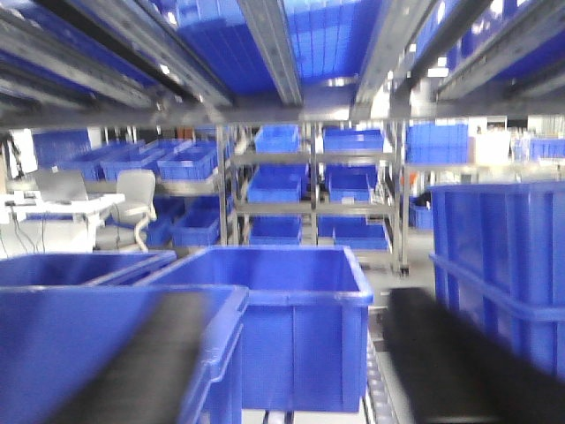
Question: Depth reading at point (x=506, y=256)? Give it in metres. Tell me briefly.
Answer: About 0.575 m.

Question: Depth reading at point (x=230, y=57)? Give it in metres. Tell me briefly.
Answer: About 0.745 m.

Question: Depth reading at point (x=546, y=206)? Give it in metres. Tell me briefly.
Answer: About 0.536 m.

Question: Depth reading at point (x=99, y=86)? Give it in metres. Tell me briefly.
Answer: About 0.817 m.

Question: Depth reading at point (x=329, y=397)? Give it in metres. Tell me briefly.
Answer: About 0.597 m.

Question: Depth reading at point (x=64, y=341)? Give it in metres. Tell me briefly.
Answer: About 0.551 m.

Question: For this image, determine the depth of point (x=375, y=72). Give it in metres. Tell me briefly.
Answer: Approximately 0.713 m.

